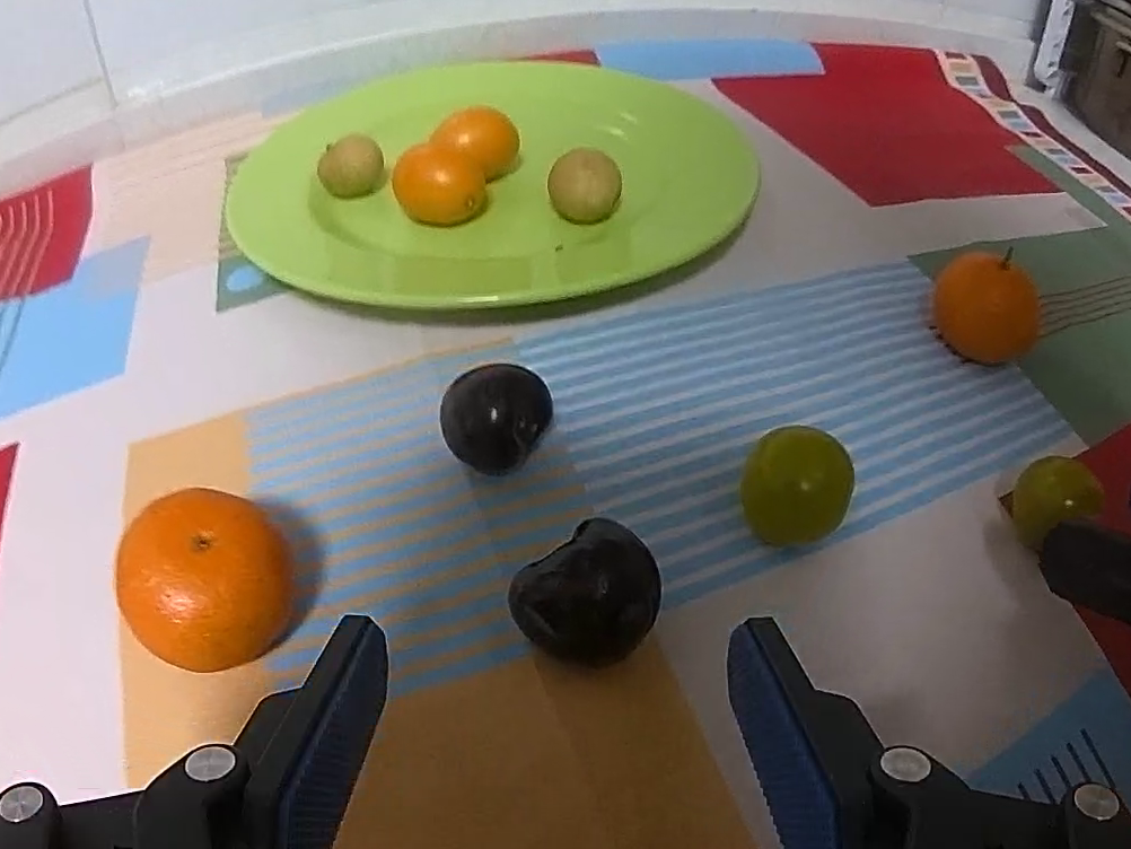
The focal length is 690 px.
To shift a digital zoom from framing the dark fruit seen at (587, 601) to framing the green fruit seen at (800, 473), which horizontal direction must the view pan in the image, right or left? right
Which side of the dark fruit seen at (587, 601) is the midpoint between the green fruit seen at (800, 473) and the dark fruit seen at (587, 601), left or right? right
